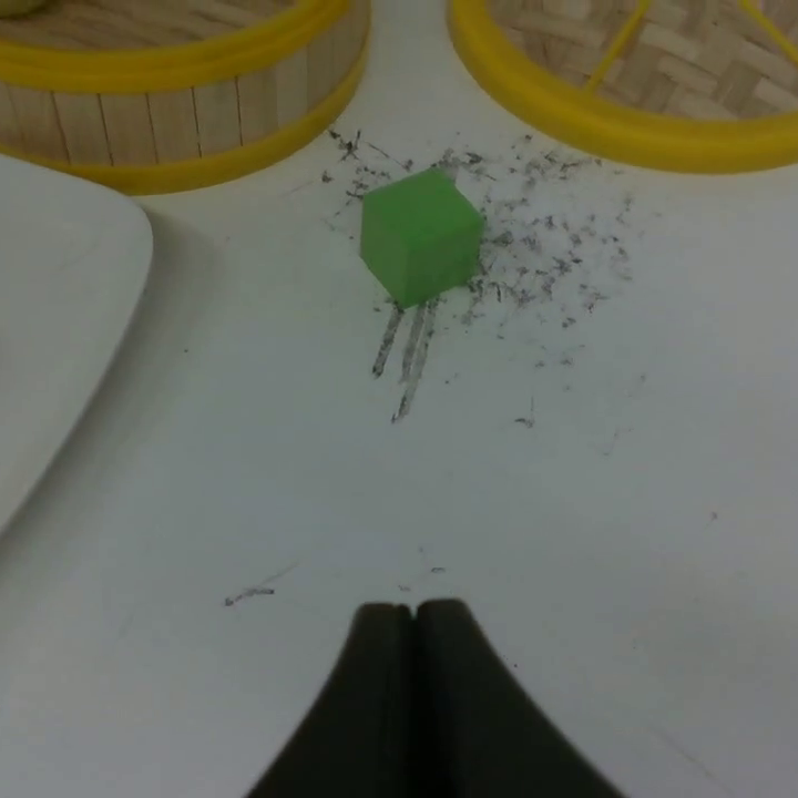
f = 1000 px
**Question:** width of the green block near (422, 225)?
A) 17.5 cm B) 11.5 cm C) 7.6 cm D) 5.0 cm
**Answer:** D

